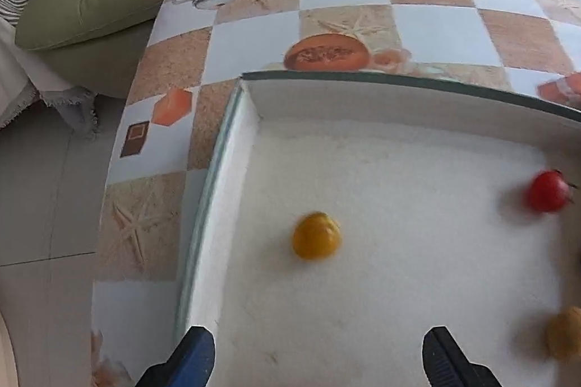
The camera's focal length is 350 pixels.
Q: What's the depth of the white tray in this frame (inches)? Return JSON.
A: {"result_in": 6.8}
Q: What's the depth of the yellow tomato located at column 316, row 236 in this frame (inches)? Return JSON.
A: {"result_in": 5.7}
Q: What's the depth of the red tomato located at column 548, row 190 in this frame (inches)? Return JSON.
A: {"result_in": 5.5}
